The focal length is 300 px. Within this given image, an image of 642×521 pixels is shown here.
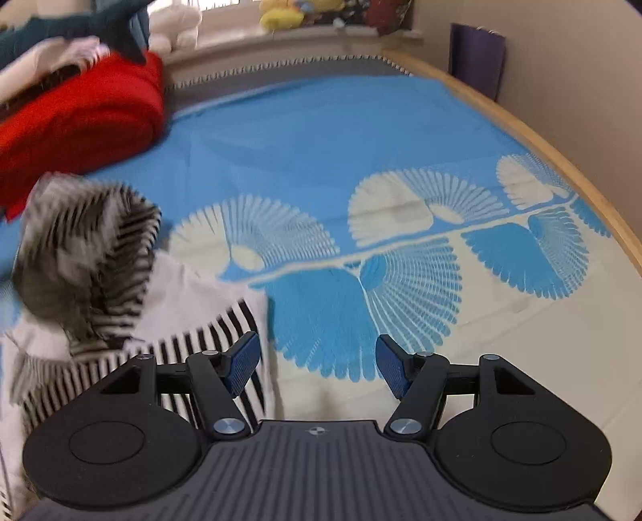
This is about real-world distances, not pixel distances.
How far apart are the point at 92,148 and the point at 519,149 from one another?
994 millimetres

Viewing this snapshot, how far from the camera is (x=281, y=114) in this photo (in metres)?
0.645

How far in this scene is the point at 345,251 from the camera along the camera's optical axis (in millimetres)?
383

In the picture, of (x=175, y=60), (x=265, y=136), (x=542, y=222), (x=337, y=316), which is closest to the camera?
(x=337, y=316)

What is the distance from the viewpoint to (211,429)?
55 millimetres

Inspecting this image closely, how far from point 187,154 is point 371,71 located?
688 mm

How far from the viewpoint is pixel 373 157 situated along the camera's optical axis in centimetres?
51.0

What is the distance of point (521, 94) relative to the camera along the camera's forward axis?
30.98 inches

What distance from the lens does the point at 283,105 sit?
67.7 centimetres

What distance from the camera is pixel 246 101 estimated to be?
0.715 metres

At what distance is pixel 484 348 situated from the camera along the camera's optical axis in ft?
0.955

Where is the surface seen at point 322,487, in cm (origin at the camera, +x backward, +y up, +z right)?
(-4.1, -3.7, 0.1)

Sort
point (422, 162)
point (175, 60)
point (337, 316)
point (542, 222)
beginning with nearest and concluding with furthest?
point (337, 316)
point (542, 222)
point (422, 162)
point (175, 60)

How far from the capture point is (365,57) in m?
0.980

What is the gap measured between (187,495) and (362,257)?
35.3cm

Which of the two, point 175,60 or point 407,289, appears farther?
point 175,60

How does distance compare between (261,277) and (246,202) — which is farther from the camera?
(246,202)

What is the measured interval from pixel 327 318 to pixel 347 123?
464mm

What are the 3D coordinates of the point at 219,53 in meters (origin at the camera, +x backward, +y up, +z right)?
(-0.842, 0.787, -0.364)

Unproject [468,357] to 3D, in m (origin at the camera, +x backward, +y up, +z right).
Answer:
(-0.286, -0.098, 0.162)

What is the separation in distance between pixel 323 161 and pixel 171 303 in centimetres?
34.6

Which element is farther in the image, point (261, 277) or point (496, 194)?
point (496, 194)

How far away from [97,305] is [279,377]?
26.9 centimetres
